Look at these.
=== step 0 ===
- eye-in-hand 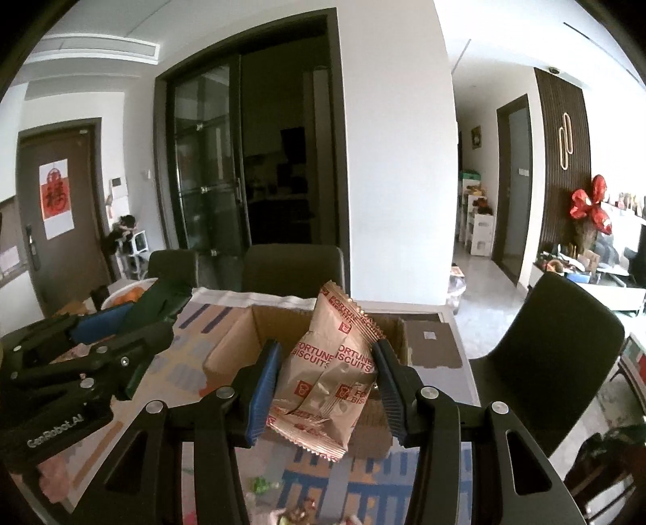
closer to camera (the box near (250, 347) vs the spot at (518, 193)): box near (250, 347)
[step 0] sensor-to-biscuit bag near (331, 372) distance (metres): 0.102
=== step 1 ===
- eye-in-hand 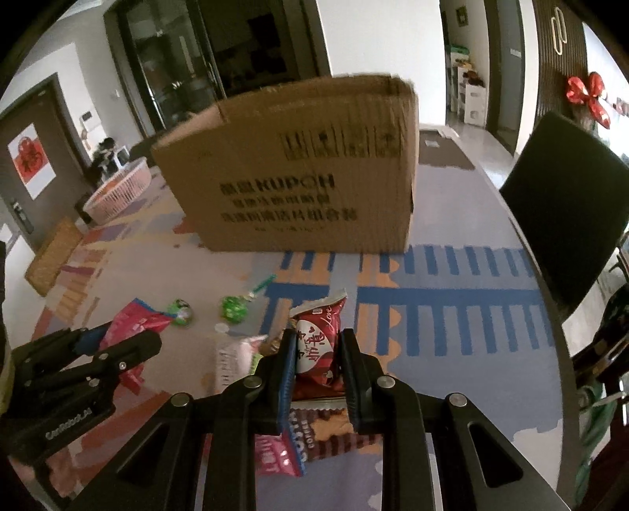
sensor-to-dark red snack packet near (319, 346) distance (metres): 0.105
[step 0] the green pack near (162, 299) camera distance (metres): 0.134
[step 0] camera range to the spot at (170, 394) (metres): 0.373
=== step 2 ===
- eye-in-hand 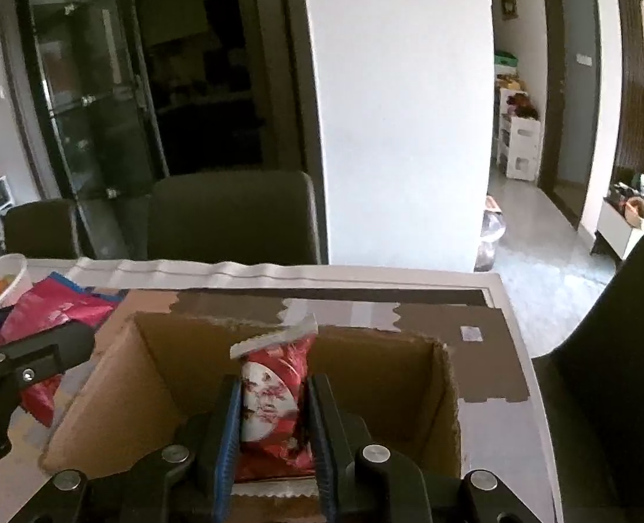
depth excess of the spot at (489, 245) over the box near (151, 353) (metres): 1.491
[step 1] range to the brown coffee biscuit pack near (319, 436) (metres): 0.133
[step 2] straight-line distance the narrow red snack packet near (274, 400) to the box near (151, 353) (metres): 0.213
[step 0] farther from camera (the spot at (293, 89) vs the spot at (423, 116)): spot at (293, 89)
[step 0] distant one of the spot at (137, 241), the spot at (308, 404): spot at (137, 241)
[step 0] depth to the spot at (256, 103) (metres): 1.363
